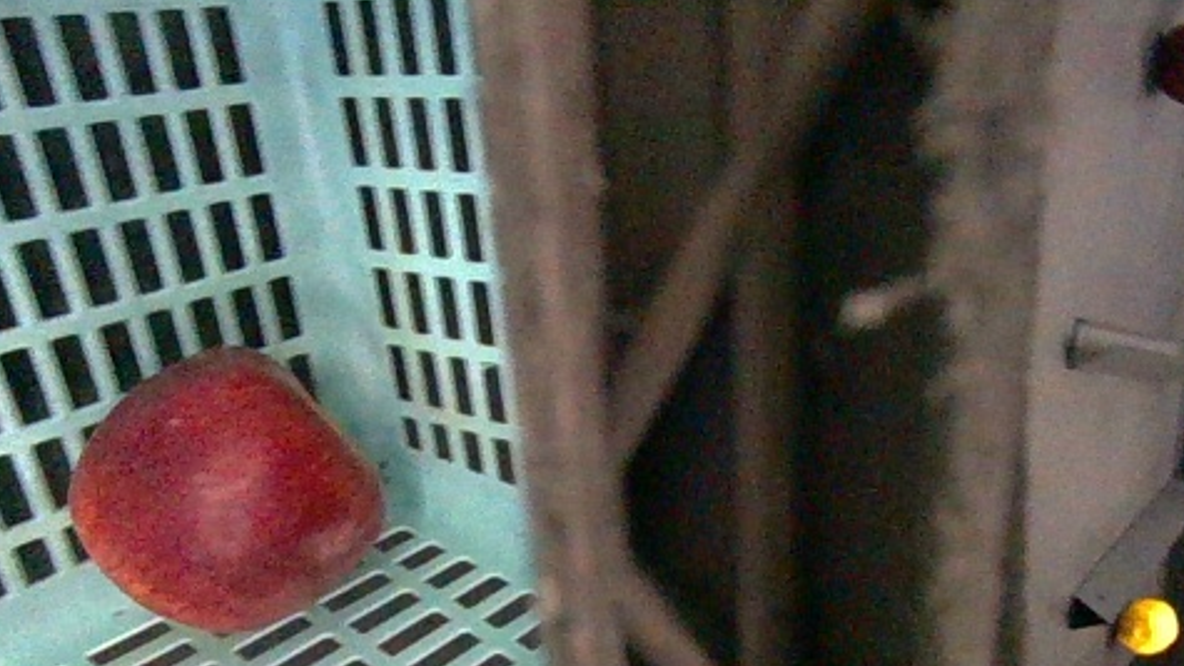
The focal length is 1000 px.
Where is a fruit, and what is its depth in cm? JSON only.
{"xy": [225, 500], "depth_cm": 26.7}
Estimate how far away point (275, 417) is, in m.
0.279
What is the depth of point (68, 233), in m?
0.264
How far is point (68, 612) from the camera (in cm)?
28.9
